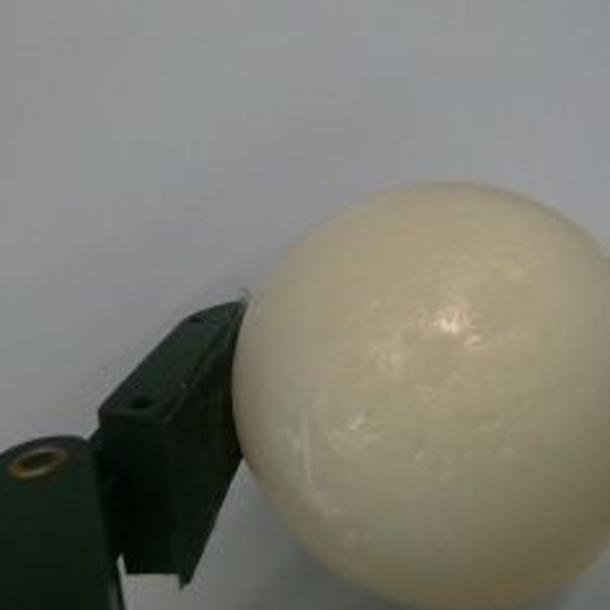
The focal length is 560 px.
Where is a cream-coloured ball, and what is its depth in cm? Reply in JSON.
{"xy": [451, 386], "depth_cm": 6.9}
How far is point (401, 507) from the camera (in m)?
0.066
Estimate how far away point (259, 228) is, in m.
0.160
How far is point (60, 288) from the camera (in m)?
0.151
